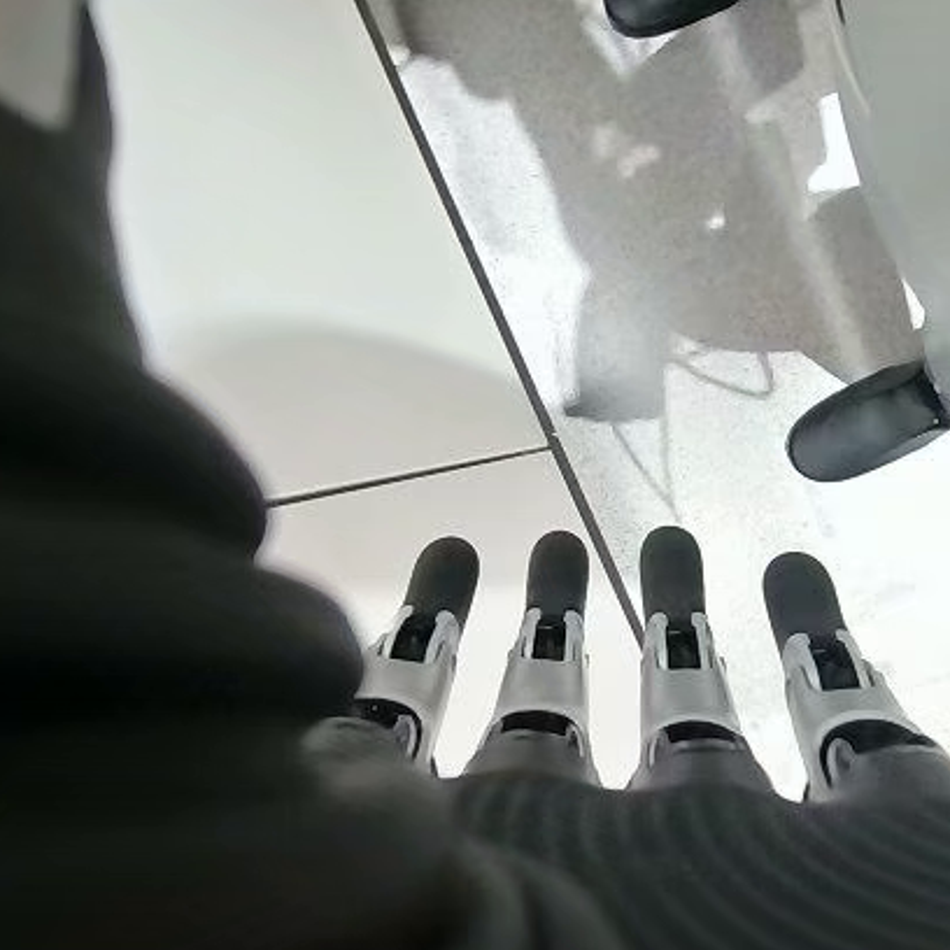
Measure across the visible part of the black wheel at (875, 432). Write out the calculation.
Actual size: about 6.2 cm
Edges: (852, 384), (889, 459)
Apparent size = sqrt((889 - 852)^2 + (459 - 384)^2) = 84 px
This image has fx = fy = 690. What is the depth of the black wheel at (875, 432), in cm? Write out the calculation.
Distance from the camera = focal length * actual size / apparent size = 690 * 6.2 / 84 = 50.9 cm
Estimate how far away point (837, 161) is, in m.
0.51
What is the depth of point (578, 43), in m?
0.54
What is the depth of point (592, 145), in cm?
55.2
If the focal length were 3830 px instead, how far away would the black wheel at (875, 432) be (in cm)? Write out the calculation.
Distance from the camera = focal length * actual size / apparent size = 3830 * 6.2 / 84 = 282.7 cm
